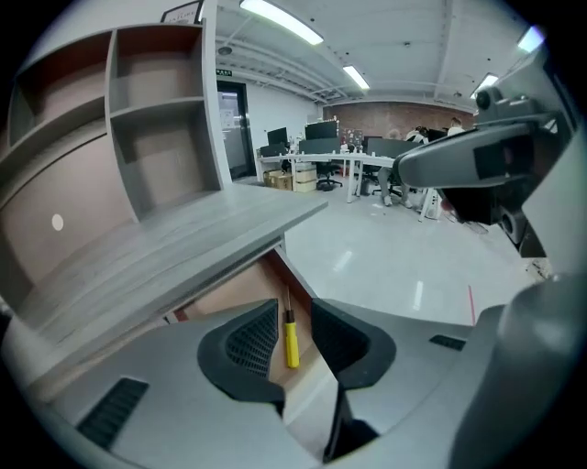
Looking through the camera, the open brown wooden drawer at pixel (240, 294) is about 226 mm away.
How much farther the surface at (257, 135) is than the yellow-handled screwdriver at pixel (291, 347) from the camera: 2503 mm.
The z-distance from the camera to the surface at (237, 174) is 2848 mm.
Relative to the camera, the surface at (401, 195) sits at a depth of 2259 mm.
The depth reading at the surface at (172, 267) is 107 mm.
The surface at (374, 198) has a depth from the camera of 2312 mm.
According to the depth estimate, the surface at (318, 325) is 89 mm from the camera.
